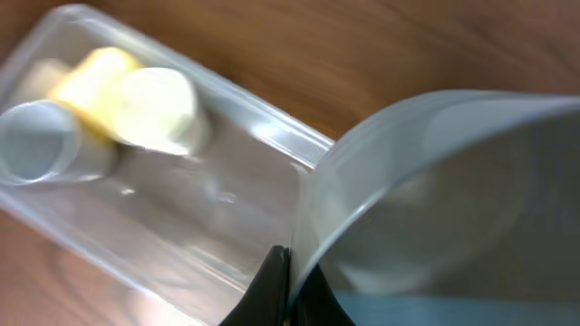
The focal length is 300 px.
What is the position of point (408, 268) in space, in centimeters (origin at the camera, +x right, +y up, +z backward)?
(5.2, -4.6, -12.7)

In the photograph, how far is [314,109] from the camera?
0.360 metres

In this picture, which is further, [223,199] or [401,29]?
[401,29]

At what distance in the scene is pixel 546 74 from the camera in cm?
35.9

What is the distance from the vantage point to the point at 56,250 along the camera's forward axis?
33.8cm

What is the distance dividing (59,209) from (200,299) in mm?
200

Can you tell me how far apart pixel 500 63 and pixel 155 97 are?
40.4cm

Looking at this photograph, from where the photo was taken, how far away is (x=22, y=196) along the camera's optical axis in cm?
35.0

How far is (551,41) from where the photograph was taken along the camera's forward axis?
0.366 m

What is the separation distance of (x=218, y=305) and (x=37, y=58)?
390mm

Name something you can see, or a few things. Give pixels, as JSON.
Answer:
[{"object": "pale grey cup", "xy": [435, 199]}]

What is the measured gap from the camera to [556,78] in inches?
14.11

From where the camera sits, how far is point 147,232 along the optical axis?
0.338 m

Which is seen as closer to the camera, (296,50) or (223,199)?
(223,199)

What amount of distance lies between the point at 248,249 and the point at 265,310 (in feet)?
0.923

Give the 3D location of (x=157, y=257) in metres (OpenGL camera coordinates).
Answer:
(-0.148, -0.109, -0.334)

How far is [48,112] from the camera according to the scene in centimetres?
27.4
